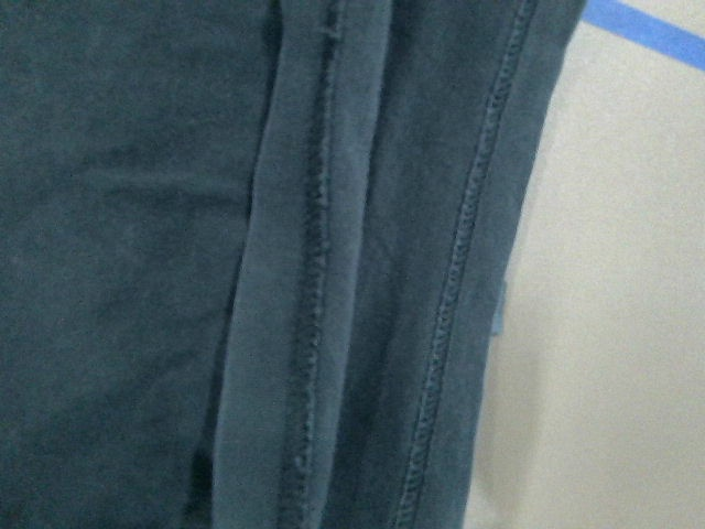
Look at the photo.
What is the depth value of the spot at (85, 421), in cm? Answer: Around 12.1 centimetres
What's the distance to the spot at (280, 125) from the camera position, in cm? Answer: Around 12.7 centimetres
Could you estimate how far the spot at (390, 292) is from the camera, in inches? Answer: Around 5.4 inches
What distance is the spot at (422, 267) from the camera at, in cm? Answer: Around 13.8 centimetres
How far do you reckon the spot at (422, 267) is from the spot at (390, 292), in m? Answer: Around 0.011 metres
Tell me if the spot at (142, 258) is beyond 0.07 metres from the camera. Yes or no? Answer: Yes
